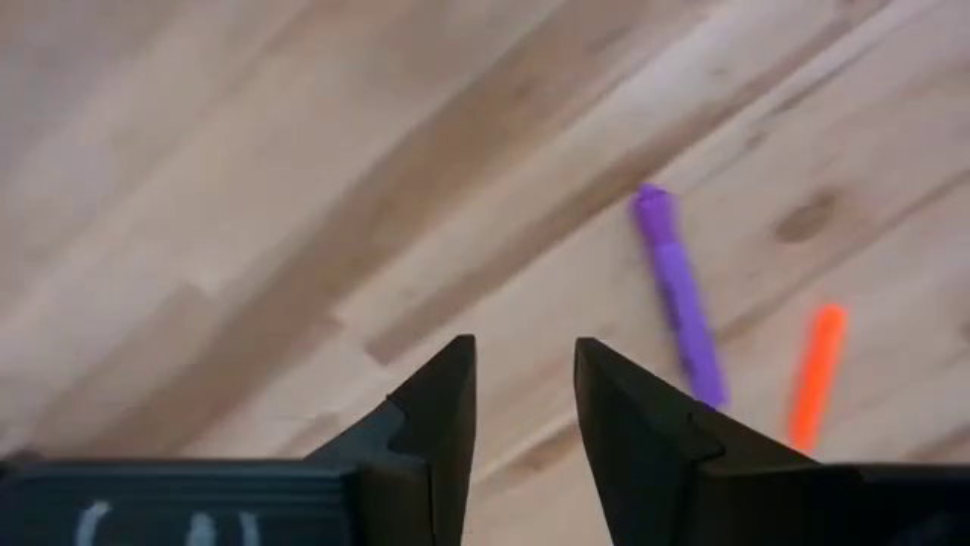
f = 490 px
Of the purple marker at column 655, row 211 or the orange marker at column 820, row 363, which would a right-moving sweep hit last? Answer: the orange marker
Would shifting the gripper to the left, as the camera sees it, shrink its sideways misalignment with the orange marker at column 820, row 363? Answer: no
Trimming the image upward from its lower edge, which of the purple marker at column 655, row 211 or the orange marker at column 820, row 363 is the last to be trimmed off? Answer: the purple marker
